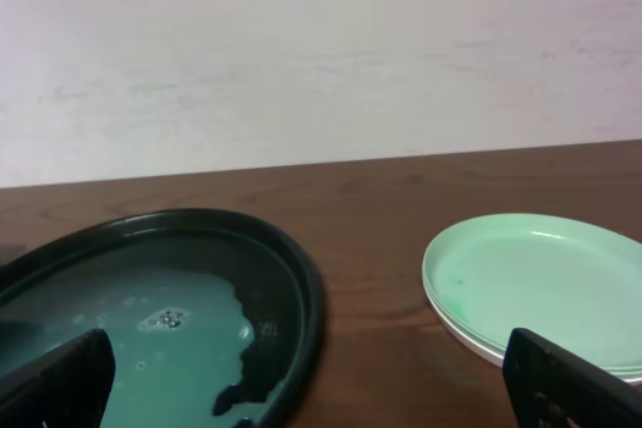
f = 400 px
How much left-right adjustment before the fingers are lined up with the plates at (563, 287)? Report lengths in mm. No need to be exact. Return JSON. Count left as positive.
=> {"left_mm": -212}
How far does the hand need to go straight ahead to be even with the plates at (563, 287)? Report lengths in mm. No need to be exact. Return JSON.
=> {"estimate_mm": 199}
